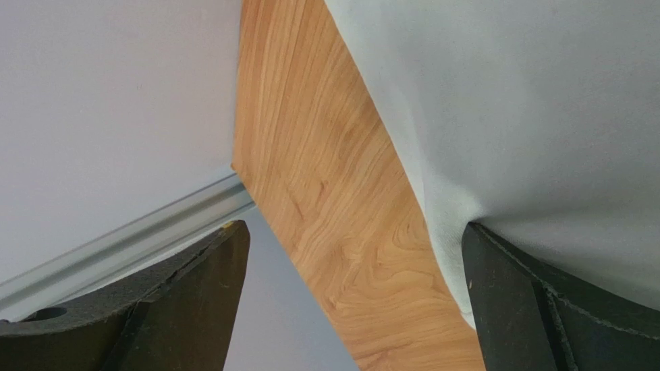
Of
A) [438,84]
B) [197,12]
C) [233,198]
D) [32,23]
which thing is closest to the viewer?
[438,84]

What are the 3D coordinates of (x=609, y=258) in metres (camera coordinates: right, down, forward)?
(0.073, 0.019, 0.109)

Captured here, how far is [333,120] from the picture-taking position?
198mm

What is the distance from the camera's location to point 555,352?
0.255 feet

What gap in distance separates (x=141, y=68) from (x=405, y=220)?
0.153 m

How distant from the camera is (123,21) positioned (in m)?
0.195

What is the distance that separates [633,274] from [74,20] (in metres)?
0.214

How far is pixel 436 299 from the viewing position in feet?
0.636

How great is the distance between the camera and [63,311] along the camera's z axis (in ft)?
0.249

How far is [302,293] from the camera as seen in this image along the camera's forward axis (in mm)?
432

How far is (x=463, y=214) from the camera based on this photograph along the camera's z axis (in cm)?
14.4

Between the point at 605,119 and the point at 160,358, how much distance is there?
0.105m

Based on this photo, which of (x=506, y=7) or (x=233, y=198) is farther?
(x=233, y=198)

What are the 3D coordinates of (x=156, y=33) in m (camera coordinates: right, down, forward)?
(-0.082, -0.072, 0.211)

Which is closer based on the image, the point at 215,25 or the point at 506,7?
the point at 506,7

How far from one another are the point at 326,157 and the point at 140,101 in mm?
112

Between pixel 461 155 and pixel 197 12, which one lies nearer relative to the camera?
pixel 461 155

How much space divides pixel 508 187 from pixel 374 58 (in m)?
0.062

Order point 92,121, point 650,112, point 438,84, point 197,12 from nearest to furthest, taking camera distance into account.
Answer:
point 650,112
point 438,84
point 197,12
point 92,121

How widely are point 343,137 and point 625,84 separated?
0.124 m

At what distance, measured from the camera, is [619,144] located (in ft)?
0.308

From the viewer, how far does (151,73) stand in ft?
0.769

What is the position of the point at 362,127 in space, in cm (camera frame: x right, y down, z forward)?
(1.3, -2.4, 18.0)
